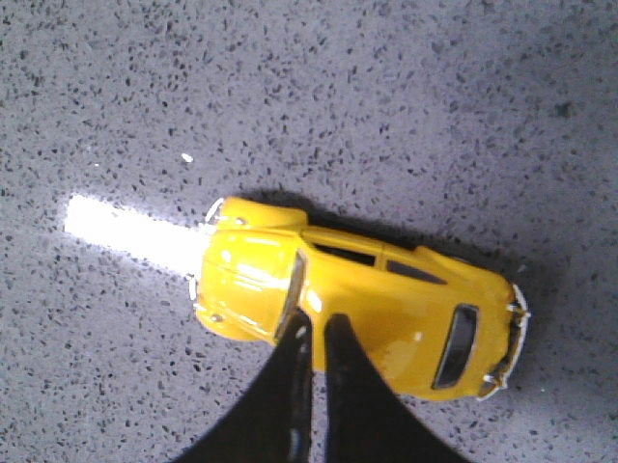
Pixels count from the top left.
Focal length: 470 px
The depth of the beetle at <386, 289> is 5.3 inches.
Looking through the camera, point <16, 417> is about 7.8 inches away.
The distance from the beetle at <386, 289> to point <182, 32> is 4.8 inches.
